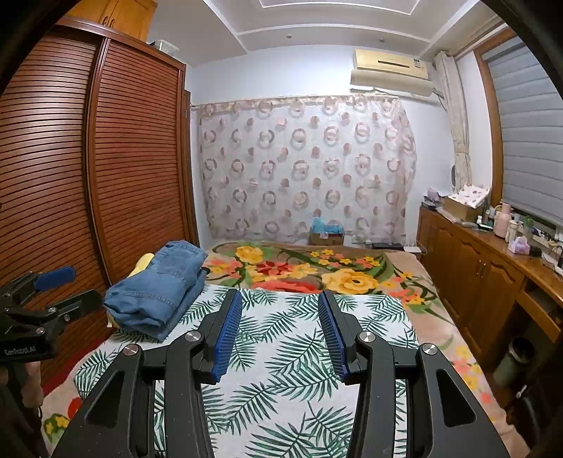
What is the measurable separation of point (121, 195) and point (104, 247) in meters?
0.251

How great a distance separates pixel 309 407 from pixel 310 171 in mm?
1955

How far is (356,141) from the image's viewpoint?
179.1 centimetres

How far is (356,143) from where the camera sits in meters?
1.797

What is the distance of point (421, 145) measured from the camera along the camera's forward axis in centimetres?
165.7

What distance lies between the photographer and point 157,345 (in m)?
0.356

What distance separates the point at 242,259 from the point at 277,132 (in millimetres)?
1291

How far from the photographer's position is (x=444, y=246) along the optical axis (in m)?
1.403

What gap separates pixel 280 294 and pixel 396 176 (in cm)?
182.0

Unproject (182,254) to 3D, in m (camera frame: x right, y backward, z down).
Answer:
(-0.256, -0.535, 0.037)

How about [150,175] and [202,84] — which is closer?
[150,175]

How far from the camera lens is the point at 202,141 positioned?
202.0 centimetres

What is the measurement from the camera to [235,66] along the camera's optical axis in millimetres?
1724

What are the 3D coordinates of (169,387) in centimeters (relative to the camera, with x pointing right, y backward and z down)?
(-3.6, -5.2, 4.8)

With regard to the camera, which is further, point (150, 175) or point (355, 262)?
point (355, 262)

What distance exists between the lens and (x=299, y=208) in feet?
6.872

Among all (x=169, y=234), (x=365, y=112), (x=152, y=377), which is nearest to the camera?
(x=152, y=377)

